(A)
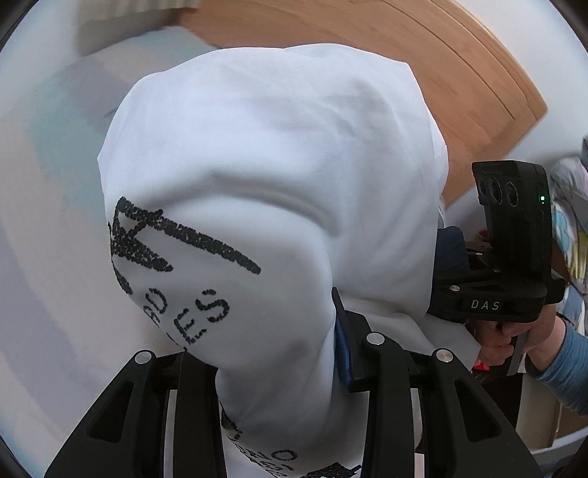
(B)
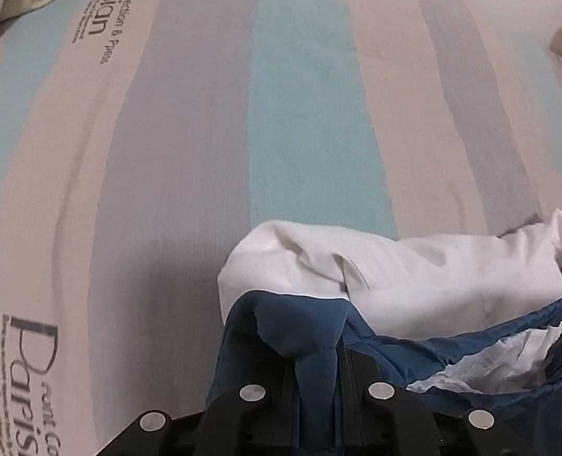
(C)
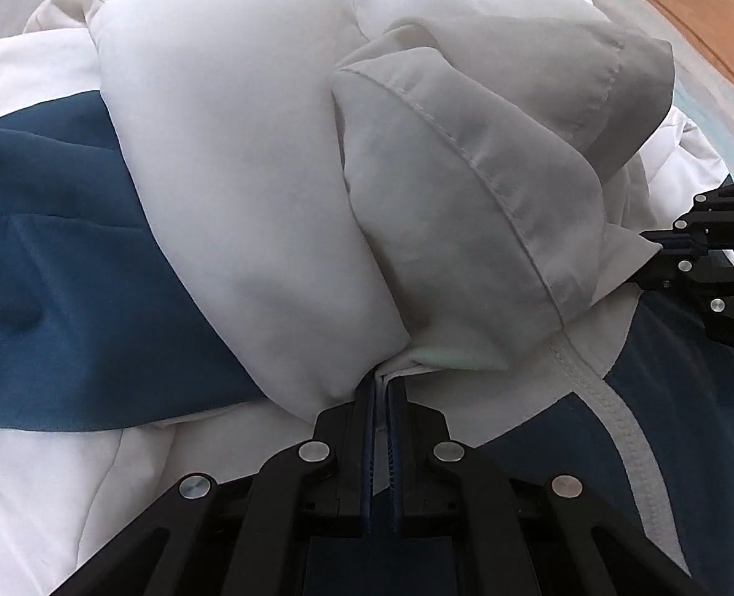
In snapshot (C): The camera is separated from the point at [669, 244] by 0.141 m.
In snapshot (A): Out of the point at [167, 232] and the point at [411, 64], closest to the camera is the point at [167, 232].
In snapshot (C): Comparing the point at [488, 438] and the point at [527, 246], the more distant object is the point at [488, 438].
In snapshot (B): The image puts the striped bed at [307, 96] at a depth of 0.350 m.
